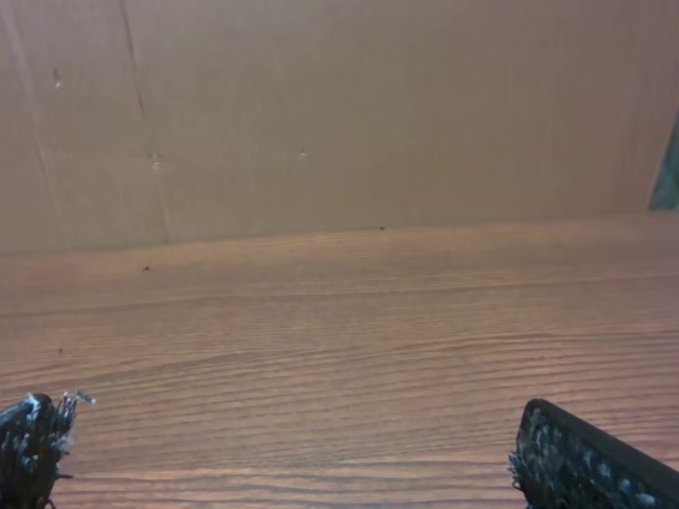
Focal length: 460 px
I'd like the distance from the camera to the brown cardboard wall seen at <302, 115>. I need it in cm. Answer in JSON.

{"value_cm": 57.4}

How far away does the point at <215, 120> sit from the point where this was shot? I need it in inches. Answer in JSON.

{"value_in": 22.3}

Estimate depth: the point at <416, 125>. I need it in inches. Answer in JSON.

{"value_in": 23.3}

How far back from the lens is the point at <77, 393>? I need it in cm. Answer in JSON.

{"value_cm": 36.0}

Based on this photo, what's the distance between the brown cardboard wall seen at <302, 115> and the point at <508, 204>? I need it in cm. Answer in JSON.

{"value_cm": 30.7}

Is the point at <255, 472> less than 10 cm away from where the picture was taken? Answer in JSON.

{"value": false}

